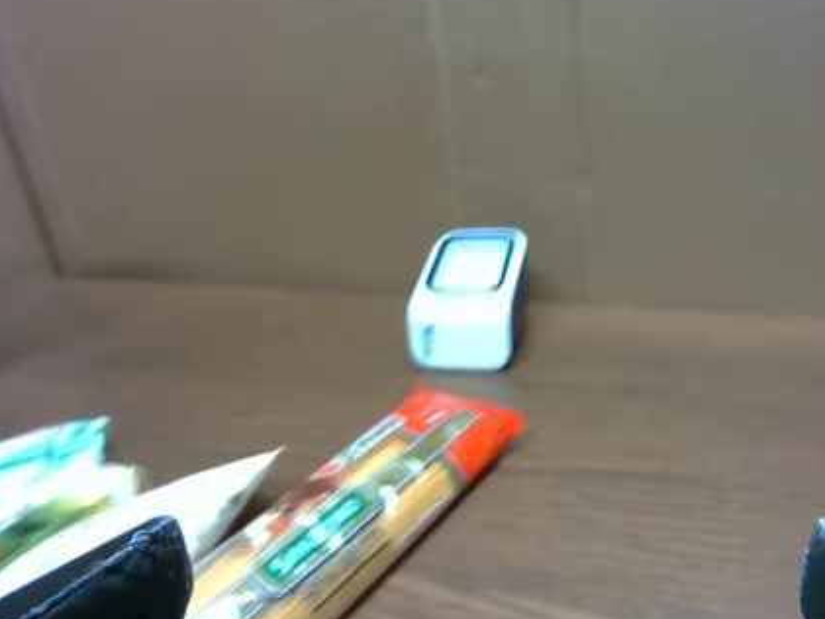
Counting only the direction the gripper points, the spaghetti pack @ (361, 510) is ahead of the jaw tips by 19.9 cm.
Lining my fingers up with the spaghetti pack @ (361, 510) takes a sideways move of 7.2 cm left.
